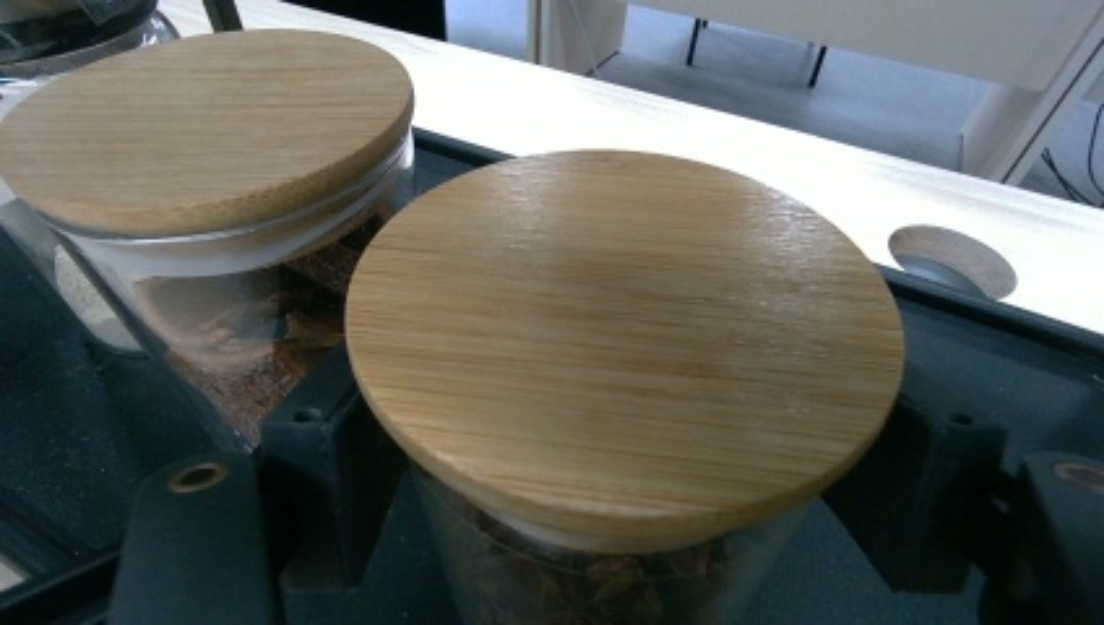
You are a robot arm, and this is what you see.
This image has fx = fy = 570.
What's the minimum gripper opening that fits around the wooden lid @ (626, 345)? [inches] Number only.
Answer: 2.2
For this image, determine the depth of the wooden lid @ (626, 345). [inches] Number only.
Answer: 2.3
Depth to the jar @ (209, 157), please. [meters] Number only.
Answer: 0.088
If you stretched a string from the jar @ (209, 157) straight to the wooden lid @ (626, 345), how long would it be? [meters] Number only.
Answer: 0.073
